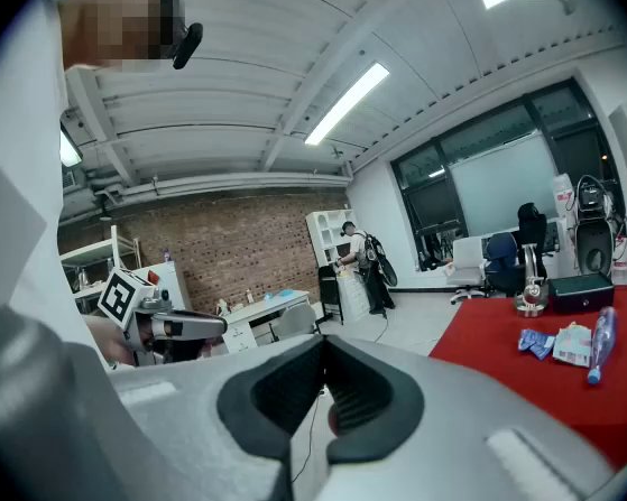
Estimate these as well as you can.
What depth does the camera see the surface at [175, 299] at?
1.43 m

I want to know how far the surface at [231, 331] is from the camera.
1.71 m

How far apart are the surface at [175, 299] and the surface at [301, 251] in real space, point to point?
1.97 m

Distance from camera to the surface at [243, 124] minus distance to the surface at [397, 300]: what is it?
-1.06 m

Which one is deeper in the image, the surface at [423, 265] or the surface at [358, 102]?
The surface at [423, 265]

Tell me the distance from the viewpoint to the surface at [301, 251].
2.92 m

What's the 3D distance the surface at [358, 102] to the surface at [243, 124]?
1.31 m

